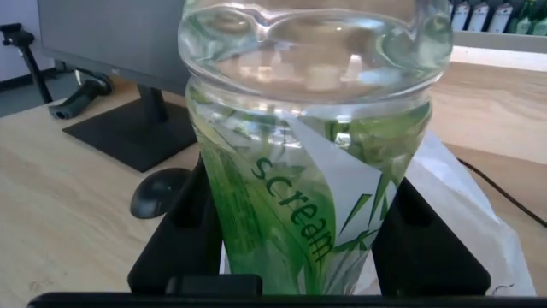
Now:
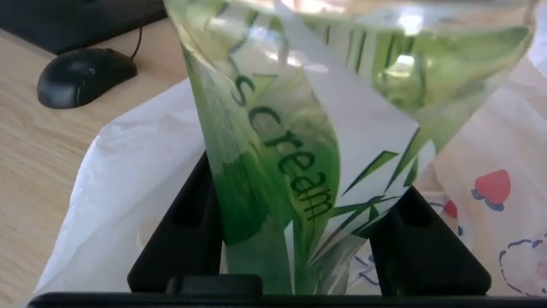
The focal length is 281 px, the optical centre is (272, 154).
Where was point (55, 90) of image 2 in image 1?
[144, 204]
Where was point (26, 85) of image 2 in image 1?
[120, 199]
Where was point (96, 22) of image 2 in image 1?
[167, 141]
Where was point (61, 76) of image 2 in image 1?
[148, 193]
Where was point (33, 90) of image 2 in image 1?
[128, 203]
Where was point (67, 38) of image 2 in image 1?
[147, 158]
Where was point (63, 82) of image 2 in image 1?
[150, 198]
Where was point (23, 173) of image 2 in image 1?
[122, 275]
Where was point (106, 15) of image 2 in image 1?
[174, 134]
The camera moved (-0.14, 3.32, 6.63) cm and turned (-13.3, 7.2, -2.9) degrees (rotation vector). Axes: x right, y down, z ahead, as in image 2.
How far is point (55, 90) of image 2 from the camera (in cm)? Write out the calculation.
Same point in image 1: (144, 204)
Lens distortion: small
With the camera's turn undone = (144, 204) rotated by (13.3, -7.2, 2.9) degrees = (99, 132)
Parallax in x = 99 - 55 = 44 px
Pixels from centre = 99 - 272 = -173 px
Depth = (focal length × move right - pixels from centre × move ahead) / parallax = (281 × (-0.14) - (-173) × 6.63) / 44 = (-39.34 - (-1146.99)) / 44 = 1107.65 / 44 = 25.2 cm
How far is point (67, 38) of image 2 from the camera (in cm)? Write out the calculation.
Same point in image 1: (147, 158)
Lens distortion: small
With the camera's turn undone = (147, 158) rotated by (13.3, -7.2, 2.9) degrees = (99, 82)
Parallax in y = 82 - 38 = 44 px
Pixels from centre = 82 - 154 = -72 px
Depth = (focal length × move down - pixels from centre × move ahead) / parallax = (281 × 3.32 - (-72) × 6.63) / 44 = (932.92 - (-477.36)) / 44 = 1410.28 / 44 = 32.1 cm
